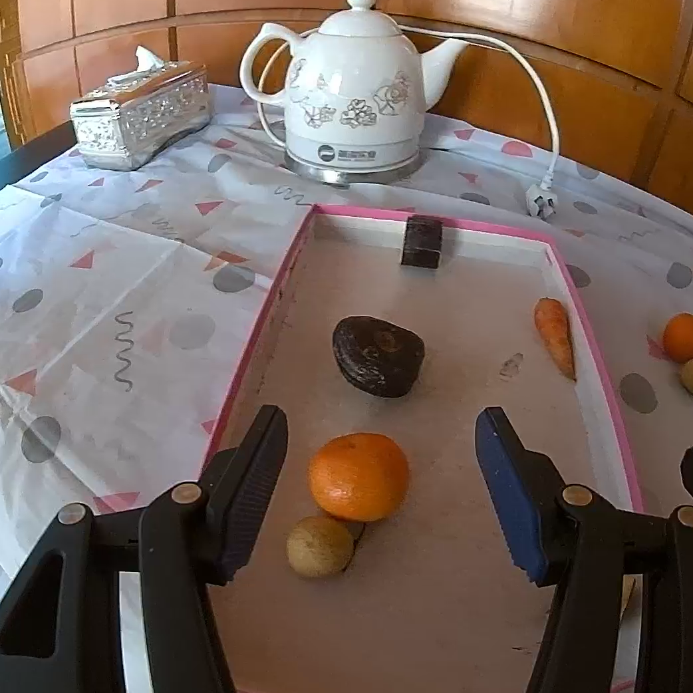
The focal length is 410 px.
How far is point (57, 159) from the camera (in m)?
0.435
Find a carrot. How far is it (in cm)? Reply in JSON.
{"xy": [556, 336], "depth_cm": 23.2}
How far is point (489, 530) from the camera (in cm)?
15.6
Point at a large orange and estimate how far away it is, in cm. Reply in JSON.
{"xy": [358, 475], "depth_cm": 14.0}
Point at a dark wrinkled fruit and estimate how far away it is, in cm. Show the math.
Pixel: (378, 356)
Opposite edges: (332, 338), (418, 374)
Span in the image = √((418 − 332)² + (374 − 338)²) = 93 px
Real span ≈ 4.5 cm
Depth = focal length × real span / span in the image = 410 × 4.5 / 93 = 19.8 cm
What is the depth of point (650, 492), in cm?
17.0
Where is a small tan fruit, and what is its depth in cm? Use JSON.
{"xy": [318, 547], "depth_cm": 12.8}
